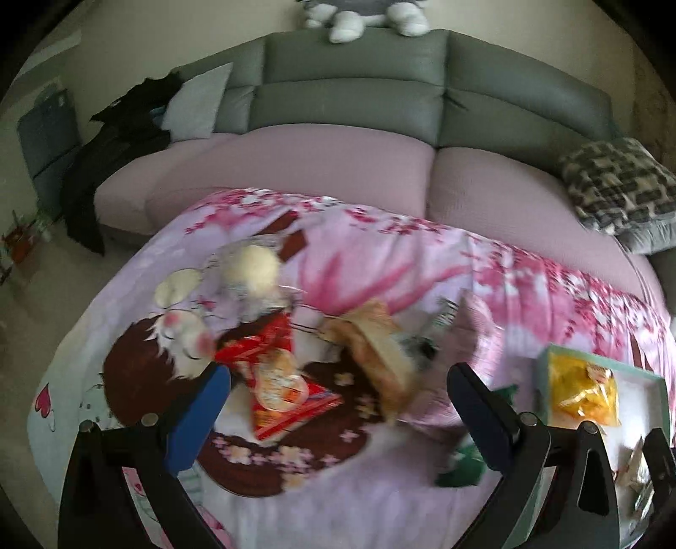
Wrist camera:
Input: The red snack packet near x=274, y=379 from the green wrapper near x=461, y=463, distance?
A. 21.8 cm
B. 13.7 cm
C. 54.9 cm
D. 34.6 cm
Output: B
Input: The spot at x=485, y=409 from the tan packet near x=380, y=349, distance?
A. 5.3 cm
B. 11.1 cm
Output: B
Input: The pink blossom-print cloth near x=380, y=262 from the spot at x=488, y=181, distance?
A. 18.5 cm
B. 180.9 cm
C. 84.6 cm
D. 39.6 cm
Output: D
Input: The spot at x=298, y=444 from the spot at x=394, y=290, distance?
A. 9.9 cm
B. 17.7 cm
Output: B
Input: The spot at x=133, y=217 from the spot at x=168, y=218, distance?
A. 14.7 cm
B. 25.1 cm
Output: B
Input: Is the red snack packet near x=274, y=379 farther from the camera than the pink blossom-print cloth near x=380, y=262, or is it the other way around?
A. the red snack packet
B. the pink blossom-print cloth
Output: B
